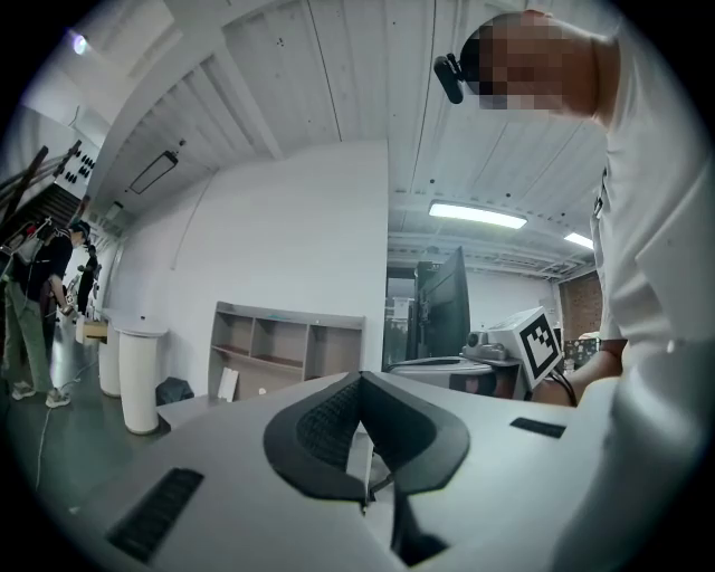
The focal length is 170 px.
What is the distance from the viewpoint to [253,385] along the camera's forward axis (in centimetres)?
83.0

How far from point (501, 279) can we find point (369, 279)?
13.477 ft

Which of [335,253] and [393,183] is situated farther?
[393,183]

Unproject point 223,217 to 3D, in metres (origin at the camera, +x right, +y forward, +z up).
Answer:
(-1.225, 1.230, 0.617)

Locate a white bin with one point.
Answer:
(139, 375)

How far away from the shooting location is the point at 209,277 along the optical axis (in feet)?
3.531

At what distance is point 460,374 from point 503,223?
7.400 feet

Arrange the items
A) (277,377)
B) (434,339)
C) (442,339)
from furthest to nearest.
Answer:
(434,339) > (442,339) > (277,377)

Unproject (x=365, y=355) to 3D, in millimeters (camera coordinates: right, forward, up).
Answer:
(39, 829, -370)

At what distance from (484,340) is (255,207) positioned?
1613 millimetres

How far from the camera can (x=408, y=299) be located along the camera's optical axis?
356.5cm

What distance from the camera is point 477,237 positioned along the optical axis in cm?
247.6

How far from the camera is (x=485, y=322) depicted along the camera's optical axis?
122.95 inches

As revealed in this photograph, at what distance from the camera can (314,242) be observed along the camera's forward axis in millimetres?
1030

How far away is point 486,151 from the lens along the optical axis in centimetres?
114.4

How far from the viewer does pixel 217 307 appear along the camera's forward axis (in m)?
0.845

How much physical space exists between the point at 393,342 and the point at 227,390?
3.053 metres

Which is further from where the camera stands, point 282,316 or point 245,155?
point 245,155
